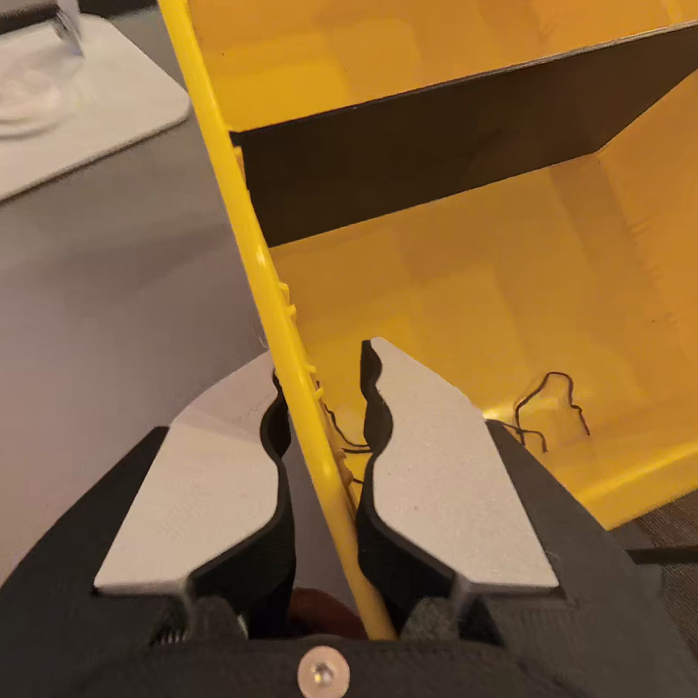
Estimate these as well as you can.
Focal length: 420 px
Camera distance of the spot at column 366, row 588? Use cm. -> about 9.4 cm
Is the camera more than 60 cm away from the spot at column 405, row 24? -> no
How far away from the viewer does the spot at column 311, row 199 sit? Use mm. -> about 165 mm
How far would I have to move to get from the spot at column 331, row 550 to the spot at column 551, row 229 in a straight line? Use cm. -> about 19.2 cm
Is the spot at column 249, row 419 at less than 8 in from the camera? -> yes
